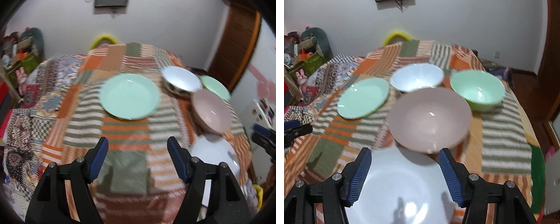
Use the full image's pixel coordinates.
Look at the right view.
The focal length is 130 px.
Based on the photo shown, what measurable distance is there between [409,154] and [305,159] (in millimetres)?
267

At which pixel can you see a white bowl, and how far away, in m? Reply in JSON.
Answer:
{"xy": [416, 78], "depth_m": 0.361}

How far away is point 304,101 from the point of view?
629 mm

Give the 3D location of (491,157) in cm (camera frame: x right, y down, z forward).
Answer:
(11.9, 7.4, 19.8)

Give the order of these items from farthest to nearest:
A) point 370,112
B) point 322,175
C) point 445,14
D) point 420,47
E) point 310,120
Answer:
point 445,14 > point 420,47 > point 310,120 > point 370,112 > point 322,175

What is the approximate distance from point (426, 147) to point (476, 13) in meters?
1.375

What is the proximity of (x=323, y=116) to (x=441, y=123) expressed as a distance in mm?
349

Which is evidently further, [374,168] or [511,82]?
[511,82]

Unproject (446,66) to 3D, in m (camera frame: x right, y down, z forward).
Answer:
(0.093, -0.169, 0.477)

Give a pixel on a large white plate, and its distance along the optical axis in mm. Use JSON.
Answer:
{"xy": [402, 208], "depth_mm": 155}

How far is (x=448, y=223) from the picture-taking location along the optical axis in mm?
132

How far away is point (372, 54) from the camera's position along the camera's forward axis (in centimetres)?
69.1

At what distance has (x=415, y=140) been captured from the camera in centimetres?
22.6

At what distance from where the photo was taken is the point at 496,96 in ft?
0.916

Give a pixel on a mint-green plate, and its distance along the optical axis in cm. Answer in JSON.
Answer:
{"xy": [363, 98], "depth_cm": 36.1}

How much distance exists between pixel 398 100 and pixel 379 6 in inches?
48.16

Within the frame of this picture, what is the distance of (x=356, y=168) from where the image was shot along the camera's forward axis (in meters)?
0.077

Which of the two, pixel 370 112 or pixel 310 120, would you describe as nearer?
pixel 370 112

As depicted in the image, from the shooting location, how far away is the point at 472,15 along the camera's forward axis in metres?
0.983

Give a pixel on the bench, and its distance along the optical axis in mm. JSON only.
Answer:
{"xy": [506, 126], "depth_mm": 236}

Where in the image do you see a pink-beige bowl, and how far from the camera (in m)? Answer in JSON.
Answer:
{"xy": [430, 119], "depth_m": 0.262}

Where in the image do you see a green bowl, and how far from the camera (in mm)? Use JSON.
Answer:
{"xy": [477, 90], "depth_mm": 319}

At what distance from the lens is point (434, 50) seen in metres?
0.600
